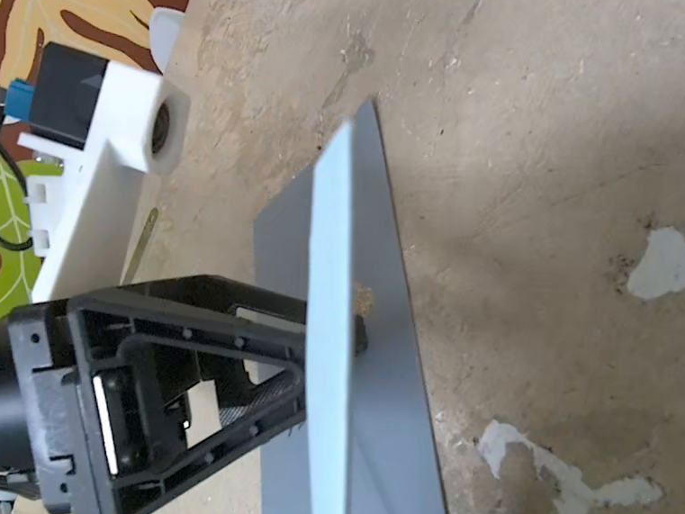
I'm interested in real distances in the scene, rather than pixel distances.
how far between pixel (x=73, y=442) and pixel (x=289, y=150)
~0.244 meters
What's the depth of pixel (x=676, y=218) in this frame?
~0.186 meters
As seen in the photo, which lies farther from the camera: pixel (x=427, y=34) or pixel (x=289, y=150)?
Pixel (x=289, y=150)
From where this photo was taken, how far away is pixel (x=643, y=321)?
~0.181 meters
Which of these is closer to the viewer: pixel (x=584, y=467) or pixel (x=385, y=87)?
Pixel (x=584, y=467)
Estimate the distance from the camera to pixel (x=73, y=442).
~0.170 meters
